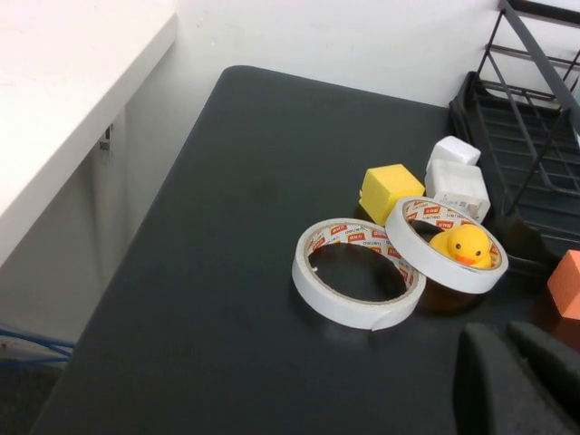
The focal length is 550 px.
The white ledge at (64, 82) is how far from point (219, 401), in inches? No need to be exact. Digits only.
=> 15
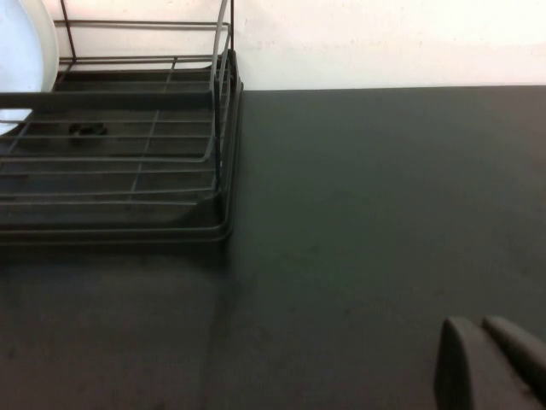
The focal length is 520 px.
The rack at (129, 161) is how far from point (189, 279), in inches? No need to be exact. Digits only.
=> 6
